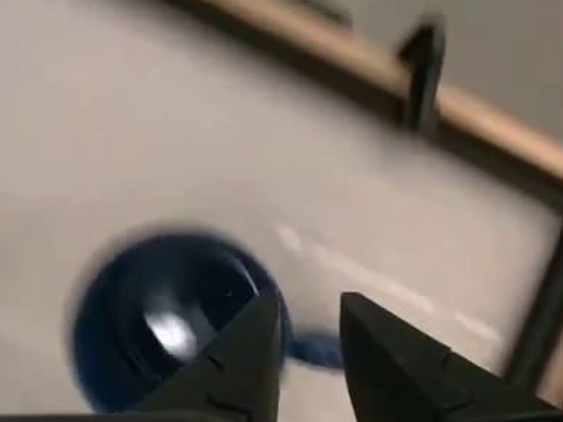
Left or right of the claw is the navy mug seen at (169, 320)? -> left
Along the gripper frame's vertical axis, how far is the navy mug seen at (169, 320) from where the gripper points, in cm? -> down by 8.1 centimeters
What is the forward (approach-axis) distance from the jaw tips to the navy mug seen at (169, 320), in cm? -> roughly 13.1 centimeters
